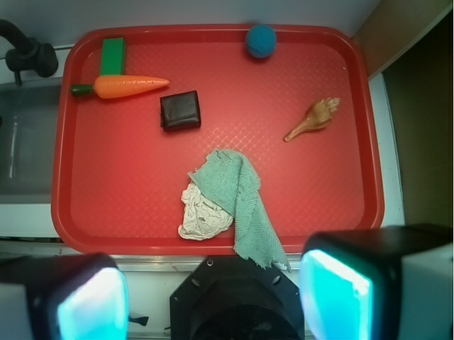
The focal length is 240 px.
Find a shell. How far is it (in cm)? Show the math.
Position in the image: (313, 118)
Endpoints: (305, 114), (322, 128)
Apparent span = √((322 - 305)² + (128 - 114)²) = 22 px
True span ≈ 2.9 cm
Distance from the camera = focal length · true span / apparent span = 240 · 2.9 / 22 = 31.6 cm
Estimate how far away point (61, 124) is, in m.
0.295
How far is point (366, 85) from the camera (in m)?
0.311
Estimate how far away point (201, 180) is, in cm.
28.4
